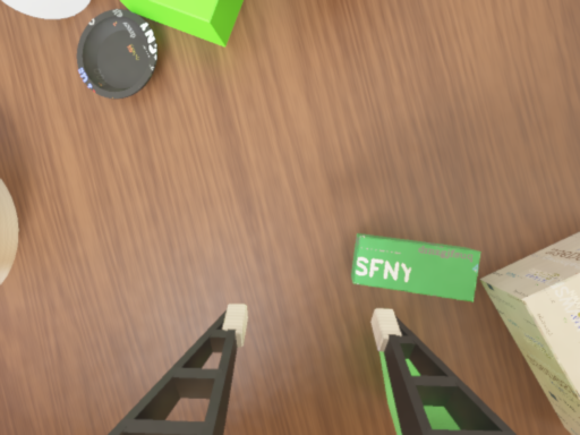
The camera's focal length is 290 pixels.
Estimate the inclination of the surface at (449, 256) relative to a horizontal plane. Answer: ~0°
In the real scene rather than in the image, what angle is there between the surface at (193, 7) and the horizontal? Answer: ~1°
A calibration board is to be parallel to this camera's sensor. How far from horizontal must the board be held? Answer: ~8°
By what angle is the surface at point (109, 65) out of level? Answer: ~0°
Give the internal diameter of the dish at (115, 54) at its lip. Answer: ~5.2 centimetres
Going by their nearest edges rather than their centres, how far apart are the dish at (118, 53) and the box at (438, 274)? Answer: ~17.7 centimetres
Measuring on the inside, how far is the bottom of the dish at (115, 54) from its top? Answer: ~0.7 centimetres
